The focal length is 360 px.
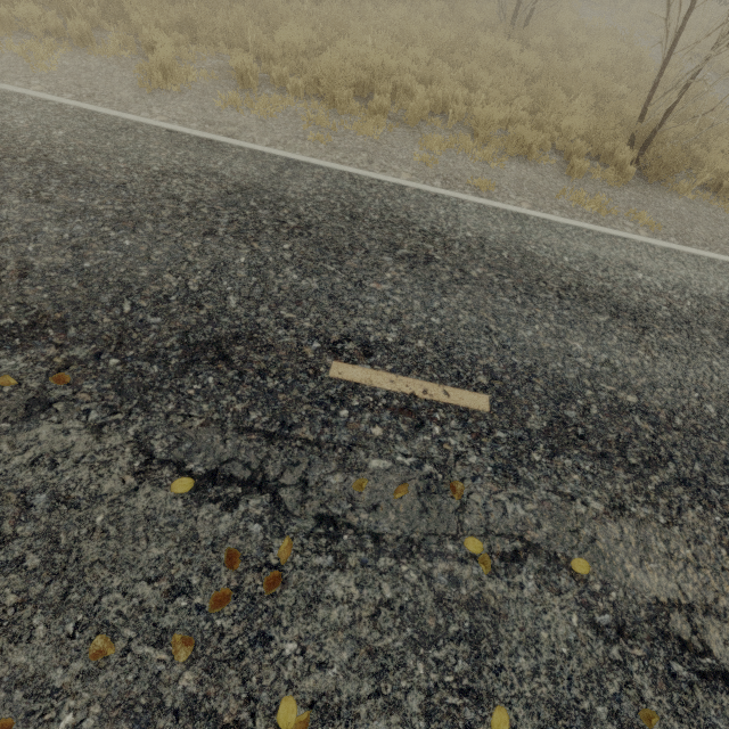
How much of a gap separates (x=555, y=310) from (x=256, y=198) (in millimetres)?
3917

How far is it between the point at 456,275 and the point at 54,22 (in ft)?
29.3

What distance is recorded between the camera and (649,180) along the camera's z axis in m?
7.02

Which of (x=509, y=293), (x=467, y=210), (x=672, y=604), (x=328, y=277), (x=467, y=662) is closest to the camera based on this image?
(x=467, y=662)

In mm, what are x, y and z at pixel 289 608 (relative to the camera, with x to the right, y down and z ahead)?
(-481, 1575, 2350)

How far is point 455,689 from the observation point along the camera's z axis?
225 cm

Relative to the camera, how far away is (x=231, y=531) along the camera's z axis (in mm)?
2529

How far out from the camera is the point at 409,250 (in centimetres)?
451

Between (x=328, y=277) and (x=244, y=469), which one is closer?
(x=244, y=469)

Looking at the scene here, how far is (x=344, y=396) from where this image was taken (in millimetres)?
3209

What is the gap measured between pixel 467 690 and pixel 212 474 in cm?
219

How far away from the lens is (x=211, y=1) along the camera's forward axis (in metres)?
8.41

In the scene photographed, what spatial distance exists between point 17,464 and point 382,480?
8.54ft

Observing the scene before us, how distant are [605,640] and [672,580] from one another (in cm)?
78

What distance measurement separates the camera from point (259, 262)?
3.98 meters

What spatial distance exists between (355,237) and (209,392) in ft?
8.52

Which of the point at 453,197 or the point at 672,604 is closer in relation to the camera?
the point at 672,604

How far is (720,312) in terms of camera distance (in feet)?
15.5

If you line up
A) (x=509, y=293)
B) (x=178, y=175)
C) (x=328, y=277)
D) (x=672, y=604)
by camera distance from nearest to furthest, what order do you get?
1. (x=672, y=604)
2. (x=328, y=277)
3. (x=509, y=293)
4. (x=178, y=175)

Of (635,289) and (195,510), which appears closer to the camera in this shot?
(195,510)

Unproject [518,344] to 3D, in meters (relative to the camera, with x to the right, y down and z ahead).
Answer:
(1.63, -0.21, 3.86)

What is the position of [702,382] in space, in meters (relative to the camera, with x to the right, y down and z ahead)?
(3.65, 0.19, 3.94)

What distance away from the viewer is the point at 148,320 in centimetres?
335
